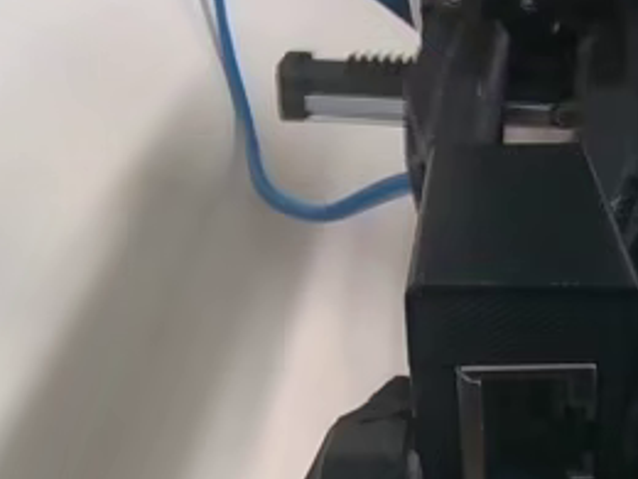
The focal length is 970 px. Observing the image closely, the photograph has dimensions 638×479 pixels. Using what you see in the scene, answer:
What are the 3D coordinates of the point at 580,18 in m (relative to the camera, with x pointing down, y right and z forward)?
(-0.042, 0.050, 0.184)

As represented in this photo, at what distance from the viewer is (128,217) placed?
1.115ft

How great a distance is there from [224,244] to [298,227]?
0.047m

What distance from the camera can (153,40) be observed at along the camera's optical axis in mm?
435

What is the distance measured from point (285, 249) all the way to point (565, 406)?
0.307m

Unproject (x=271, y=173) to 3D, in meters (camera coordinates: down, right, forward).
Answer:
(-0.027, -0.019, 0.423)

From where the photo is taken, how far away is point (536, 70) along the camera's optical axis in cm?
18.9

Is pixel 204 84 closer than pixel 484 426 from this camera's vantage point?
No

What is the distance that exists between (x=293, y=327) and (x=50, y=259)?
0.091 m

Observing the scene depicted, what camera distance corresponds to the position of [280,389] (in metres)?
0.329

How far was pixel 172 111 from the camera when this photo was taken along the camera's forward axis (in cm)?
40.5

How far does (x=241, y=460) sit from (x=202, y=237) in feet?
0.308

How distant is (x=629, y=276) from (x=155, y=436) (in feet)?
0.713

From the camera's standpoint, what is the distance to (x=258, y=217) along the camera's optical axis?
0.389 metres

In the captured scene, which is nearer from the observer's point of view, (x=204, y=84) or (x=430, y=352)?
(x=430, y=352)

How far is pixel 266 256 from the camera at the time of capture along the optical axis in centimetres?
37.3

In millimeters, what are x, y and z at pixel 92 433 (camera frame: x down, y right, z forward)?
(52, -60, 265)

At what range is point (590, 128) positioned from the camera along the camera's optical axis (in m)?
0.155

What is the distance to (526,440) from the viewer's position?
8.2cm
